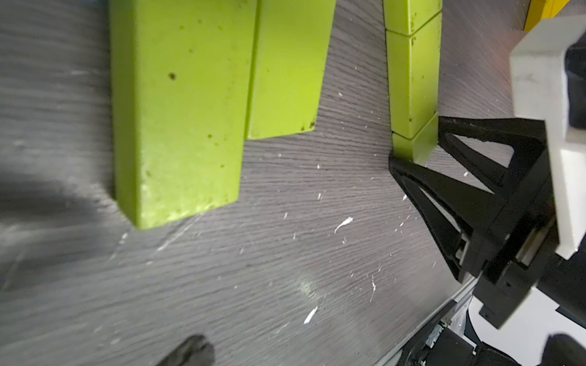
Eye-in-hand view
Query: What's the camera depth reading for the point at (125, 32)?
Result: Roughly 86 mm
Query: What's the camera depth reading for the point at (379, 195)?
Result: Roughly 221 mm
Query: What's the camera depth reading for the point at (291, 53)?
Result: Roughly 113 mm
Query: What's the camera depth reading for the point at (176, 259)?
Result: Roughly 134 mm
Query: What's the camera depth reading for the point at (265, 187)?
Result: Roughly 147 mm
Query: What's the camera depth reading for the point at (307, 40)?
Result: Roughly 114 mm
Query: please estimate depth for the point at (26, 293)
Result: Roughly 106 mm
